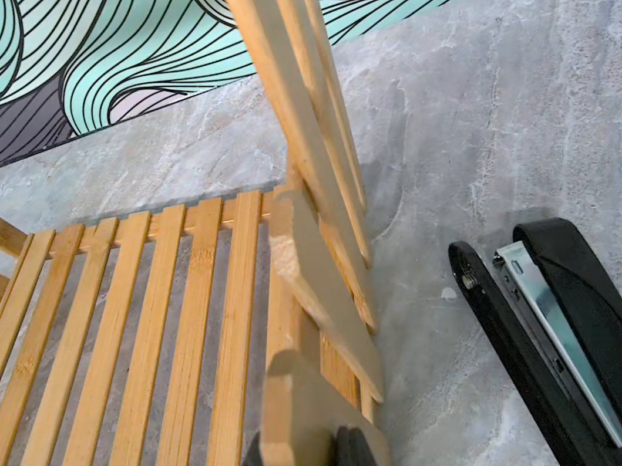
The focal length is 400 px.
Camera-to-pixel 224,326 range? 24.5 cm.
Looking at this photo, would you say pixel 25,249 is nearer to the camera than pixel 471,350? No.
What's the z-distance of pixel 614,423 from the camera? 17.0 cm.
